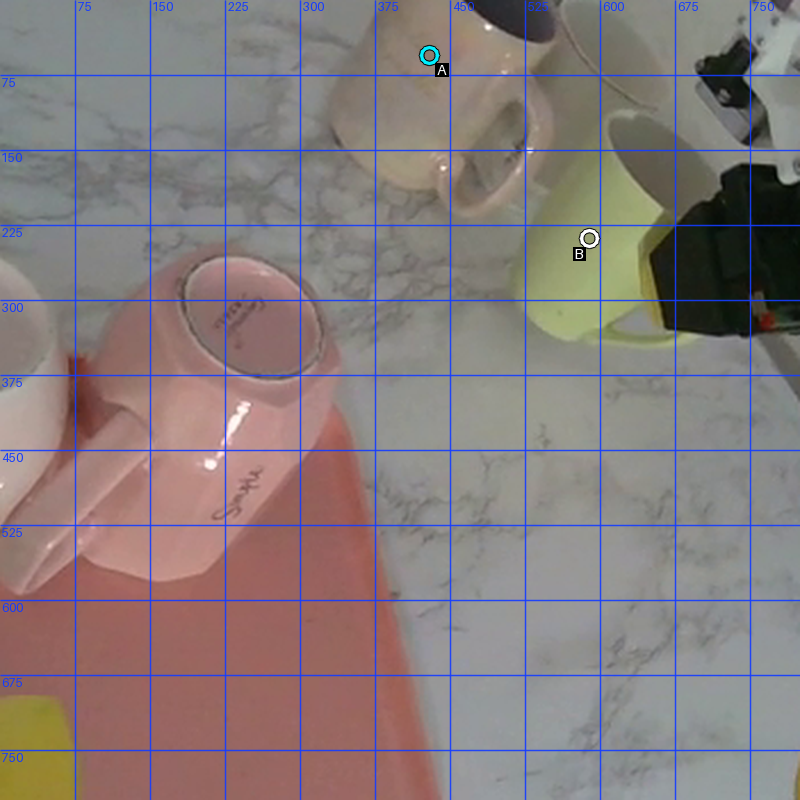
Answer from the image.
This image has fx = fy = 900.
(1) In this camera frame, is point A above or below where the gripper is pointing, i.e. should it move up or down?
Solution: up
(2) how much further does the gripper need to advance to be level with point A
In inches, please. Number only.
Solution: 16.9
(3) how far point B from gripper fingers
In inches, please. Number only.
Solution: 14.9
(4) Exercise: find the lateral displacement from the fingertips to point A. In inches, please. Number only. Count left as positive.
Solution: 0.4
